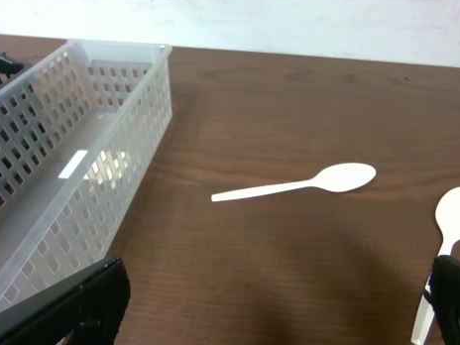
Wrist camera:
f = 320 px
Quick one: lateral offset from the jaws to the white spoon at pixel x=345, y=176 in meters? A rough figure will do. Answer: Just about 0.08 meters right.
The white basket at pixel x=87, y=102 within 0.9 meters of the fingers' ends? Yes or no? Answer: yes
how far is the white spoon at pixel x=345, y=176 in front of gripper along the direction its pointing
In meters, please. A rough figure will do. Answer: 0.24 meters or so.
